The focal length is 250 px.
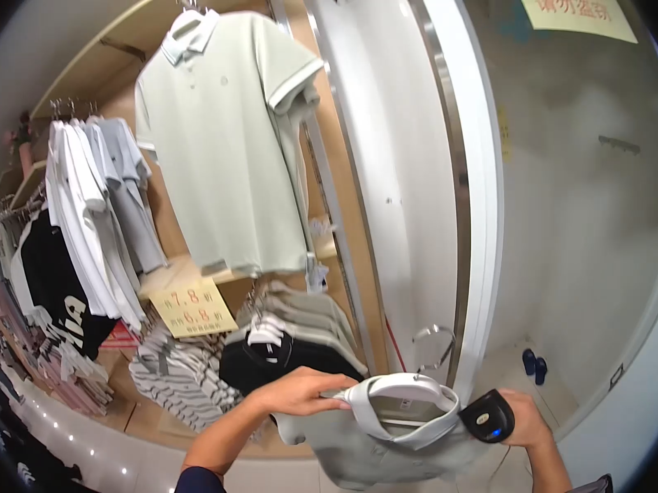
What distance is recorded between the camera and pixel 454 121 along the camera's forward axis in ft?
1.517

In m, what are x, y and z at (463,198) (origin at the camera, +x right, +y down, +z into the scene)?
(0.326, -0.115, 0.538)

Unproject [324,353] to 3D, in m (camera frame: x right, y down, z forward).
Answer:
(-0.016, 0.363, 0.799)

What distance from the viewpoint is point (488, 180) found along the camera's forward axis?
18.30 inches

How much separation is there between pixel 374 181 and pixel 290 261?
0.620 metres

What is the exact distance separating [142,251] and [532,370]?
2647 millimetres

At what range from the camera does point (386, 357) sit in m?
1.353

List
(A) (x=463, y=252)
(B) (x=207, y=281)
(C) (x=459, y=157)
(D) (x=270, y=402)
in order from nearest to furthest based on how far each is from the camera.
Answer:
1. (D) (x=270, y=402)
2. (C) (x=459, y=157)
3. (A) (x=463, y=252)
4. (B) (x=207, y=281)

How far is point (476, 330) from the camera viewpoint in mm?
671

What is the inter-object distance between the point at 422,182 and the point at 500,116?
61.5 cm

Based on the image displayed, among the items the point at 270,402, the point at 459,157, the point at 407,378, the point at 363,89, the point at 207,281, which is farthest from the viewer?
the point at 363,89

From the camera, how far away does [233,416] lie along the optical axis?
325 millimetres

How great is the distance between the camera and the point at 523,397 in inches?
9.77

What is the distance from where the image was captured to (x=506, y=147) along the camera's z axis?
1.003 m

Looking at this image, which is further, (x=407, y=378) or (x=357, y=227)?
(x=357, y=227)

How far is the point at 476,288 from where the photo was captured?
0.620 m

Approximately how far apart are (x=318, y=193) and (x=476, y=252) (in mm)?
607

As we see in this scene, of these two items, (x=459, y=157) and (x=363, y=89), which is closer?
(x=459, y=157)

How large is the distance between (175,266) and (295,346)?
0.567 meters

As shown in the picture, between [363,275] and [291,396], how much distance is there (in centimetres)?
82.0

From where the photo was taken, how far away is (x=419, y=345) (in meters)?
1.356

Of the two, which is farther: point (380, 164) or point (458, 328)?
point (380, 164)

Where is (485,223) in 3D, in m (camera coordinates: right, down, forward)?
(0.379, -0.054, 0.522)
